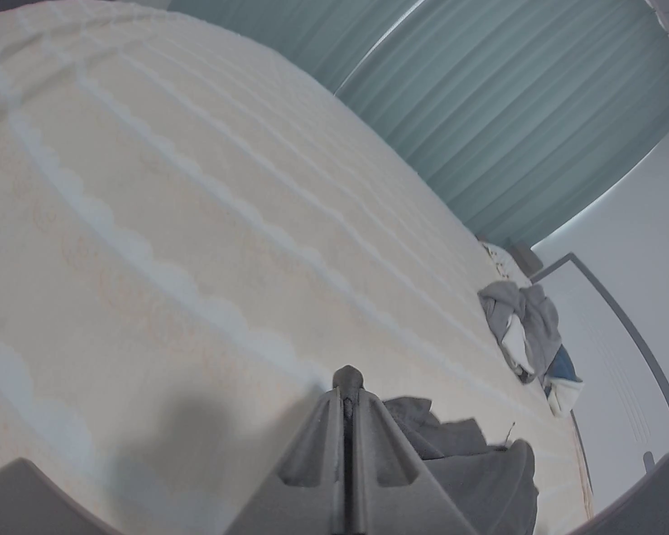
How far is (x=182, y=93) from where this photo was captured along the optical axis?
0.187 m

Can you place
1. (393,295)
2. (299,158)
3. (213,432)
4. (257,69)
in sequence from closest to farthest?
(213,432)
(393,295)
(299,158)
(257,69)

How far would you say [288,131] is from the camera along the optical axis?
295mm

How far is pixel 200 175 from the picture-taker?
5.75 inches

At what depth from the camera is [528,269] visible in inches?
49.00

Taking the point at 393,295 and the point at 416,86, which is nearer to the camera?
the point at 393,295

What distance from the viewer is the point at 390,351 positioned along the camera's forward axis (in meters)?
0.168

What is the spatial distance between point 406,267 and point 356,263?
0.097 metres

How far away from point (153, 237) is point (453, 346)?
28.9 cm

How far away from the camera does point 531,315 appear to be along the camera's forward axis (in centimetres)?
38.8

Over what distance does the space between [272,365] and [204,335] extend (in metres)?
0.035

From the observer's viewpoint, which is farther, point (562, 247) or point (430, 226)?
point (562, 247)

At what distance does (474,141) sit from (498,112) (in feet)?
0.752

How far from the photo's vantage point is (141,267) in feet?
0.299

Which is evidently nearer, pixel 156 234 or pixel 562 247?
pixel 156 234

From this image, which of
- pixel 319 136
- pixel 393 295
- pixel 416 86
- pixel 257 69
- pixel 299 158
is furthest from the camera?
pixel 416 86

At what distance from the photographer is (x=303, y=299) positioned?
145mm

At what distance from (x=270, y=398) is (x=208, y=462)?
1.52 inches

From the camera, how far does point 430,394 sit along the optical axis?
168mm

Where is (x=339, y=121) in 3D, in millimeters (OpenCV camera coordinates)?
(10, -399, 583)

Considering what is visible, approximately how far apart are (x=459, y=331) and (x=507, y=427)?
15.0cm

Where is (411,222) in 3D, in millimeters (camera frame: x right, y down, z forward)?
(140, -83, 415)

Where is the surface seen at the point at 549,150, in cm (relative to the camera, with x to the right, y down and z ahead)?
(131.0, -74.1, 102.1)
